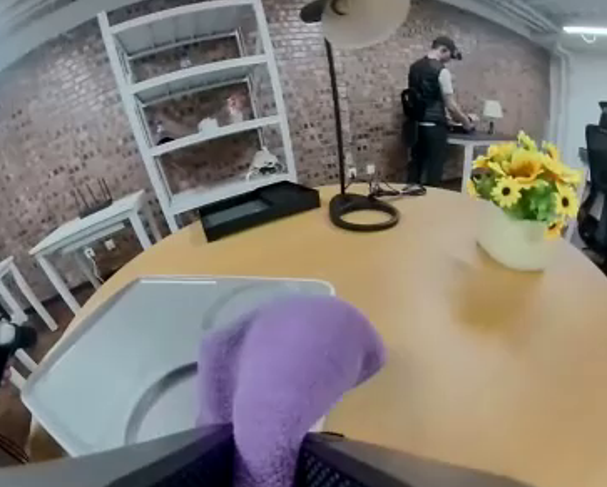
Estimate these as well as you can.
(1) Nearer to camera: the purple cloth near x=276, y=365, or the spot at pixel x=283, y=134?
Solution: purple cloth near x=276, y=365
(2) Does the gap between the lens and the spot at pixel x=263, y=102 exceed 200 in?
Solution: No.
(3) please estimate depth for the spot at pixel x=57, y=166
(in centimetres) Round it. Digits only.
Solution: 168
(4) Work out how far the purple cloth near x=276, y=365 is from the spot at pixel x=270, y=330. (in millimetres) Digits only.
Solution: 15
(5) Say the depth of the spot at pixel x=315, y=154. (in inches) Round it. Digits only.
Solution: 102
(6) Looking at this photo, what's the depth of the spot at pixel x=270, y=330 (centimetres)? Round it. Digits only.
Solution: 10
